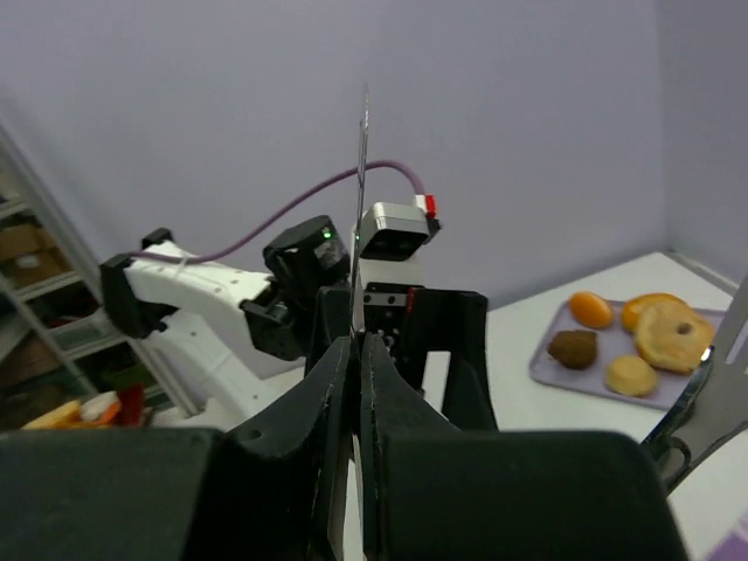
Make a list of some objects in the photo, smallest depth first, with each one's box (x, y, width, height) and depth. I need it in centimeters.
- brown round food: [547, 330, 50, 40]; 69.1 cm
- orange fruit: [621, 293, 65, 40]; 73.5 cm
- purple tray: [529, 300, 196, 110]; 74.1 cm
- orange fruit: [568, 292, 47, 38]; 77.0 cm
- metal shelf: [0, 199, 28, 21]; 192.5 cm
- cardboard box: [0, 224, 41, 37]; 205.9 cm
- cardboard box: [7, 250, 58, 38]; 213.3 cm
- metal shelf: [16, 271, 65, 31]; 214.3 cm
- metal shelf: [0, 313, 32, 49]; 220.7 cm
- metal shelf: [63, 333, 63, 28]; 228.4 cm

